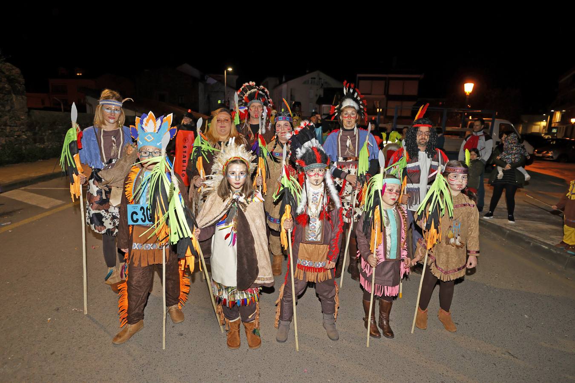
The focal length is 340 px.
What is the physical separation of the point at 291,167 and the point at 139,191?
1777mm

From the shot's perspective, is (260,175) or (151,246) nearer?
(151,246)

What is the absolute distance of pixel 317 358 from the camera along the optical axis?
10.2 ft

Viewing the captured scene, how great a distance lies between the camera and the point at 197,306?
13.0 feet

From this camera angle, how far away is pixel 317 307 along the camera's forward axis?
4012mm

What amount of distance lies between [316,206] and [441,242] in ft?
4.66

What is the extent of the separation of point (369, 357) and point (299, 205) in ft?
5.14

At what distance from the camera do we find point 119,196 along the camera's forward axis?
3.88m

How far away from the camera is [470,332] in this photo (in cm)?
354

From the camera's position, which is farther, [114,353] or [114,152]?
[114,152]

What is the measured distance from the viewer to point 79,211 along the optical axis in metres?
7.33

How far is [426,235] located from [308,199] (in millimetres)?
1328

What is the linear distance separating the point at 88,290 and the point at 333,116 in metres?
4.03

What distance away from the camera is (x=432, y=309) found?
4.02 meters

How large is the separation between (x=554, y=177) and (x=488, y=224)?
9.15 meters

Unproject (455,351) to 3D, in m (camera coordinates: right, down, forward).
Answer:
(1.63, 1.54, 3.24)

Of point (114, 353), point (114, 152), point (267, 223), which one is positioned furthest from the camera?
point (267, 223)

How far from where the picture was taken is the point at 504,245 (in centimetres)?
617

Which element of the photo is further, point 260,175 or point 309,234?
point 260,175

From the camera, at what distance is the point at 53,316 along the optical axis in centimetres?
356

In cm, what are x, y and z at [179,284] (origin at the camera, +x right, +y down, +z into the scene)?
(-117, 102, 367)

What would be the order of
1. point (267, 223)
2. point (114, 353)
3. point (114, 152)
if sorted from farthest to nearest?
point (267, 223) > point (114, 152) > point (114, 353)

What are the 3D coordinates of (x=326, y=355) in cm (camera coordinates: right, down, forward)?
(37, 154, 316)
